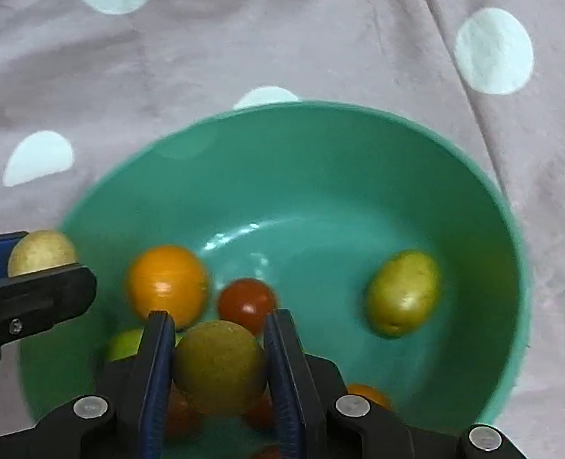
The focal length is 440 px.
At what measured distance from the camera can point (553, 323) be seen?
0.222 metres

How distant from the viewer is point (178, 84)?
1.182 feet

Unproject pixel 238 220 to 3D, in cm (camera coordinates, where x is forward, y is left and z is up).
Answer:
(26.2, 2.6, 0.5)

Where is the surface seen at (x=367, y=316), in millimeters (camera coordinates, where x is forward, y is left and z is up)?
(215, -43, -43)

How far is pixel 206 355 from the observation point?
107mm

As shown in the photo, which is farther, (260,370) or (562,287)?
(562,287)

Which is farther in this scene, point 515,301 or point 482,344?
point 482,344

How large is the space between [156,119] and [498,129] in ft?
0.920

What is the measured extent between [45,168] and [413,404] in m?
0.340

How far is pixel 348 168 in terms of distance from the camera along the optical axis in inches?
9.44

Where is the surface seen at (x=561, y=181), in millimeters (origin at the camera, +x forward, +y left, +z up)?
(265, -196, 30)

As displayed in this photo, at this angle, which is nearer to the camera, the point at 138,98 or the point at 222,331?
the point at 222,331

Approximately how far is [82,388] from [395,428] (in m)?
0.154

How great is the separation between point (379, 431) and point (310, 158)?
18.5cm

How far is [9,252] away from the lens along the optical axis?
140 millimetres

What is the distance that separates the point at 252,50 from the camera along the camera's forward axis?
1.185 feet

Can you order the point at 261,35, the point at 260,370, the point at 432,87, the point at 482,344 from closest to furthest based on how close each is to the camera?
the point at 260,370
the point at 482,344
the point at 432,87
the point at 261,35

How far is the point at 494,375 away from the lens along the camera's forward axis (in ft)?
0.411

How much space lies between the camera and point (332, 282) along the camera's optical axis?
0.243m

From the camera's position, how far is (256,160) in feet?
0.813

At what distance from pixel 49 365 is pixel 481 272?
0.190m

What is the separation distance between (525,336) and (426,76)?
25.8cm

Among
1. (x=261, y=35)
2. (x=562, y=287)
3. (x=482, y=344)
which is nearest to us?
(x=482, y=344)
